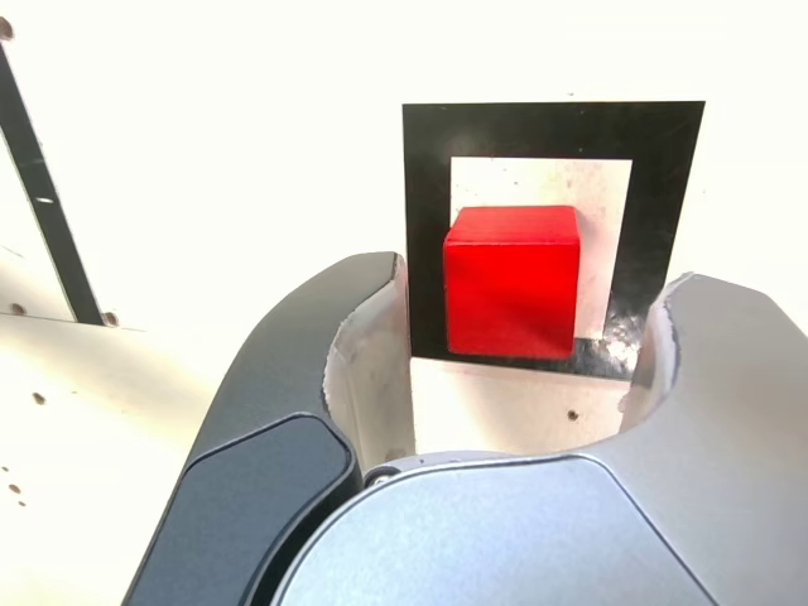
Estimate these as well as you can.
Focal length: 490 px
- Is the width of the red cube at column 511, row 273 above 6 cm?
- nope
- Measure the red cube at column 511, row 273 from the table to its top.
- I'd say 4.1 cm.
